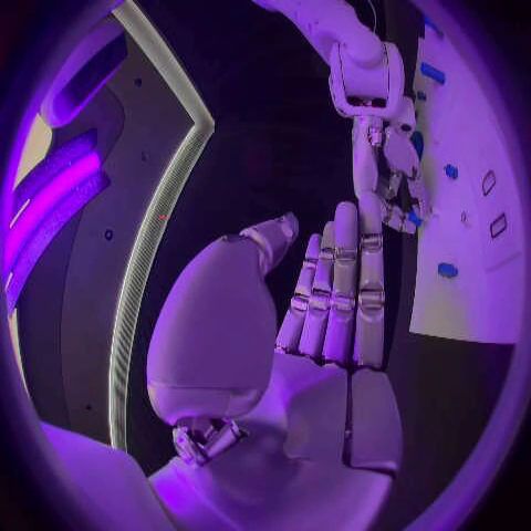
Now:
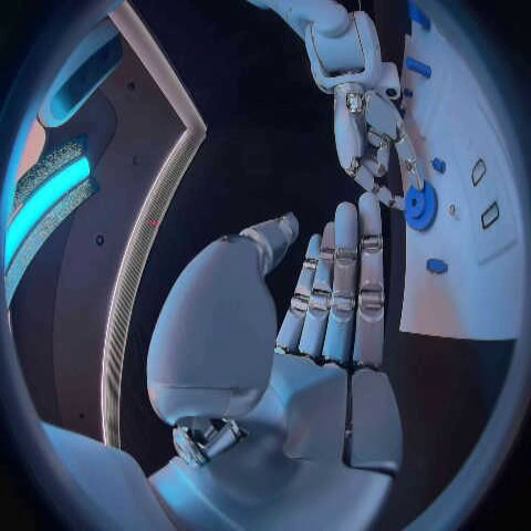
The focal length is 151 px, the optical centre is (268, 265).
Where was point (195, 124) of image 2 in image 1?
[203, 120]
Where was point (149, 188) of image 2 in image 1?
[158, 183]
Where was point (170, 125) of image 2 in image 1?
[179, 120]
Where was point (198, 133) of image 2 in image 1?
[206, 128]
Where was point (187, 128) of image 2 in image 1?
[195, 124]
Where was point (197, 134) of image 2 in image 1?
[205, 129]
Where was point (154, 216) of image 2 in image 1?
[162, 211]
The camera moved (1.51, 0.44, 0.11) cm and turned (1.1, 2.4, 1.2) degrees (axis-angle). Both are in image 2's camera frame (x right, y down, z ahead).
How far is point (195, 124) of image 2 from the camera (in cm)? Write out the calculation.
Match in image 1: (203, 120)
Lens distortion: too large to triangulate
Estimated depth ≈ 161.7 cm
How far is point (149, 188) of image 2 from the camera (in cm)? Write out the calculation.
Match in image 1: (158, 183)
Lens distortion: too large to triangulate
Estimated depth ≈ 121.7 cm
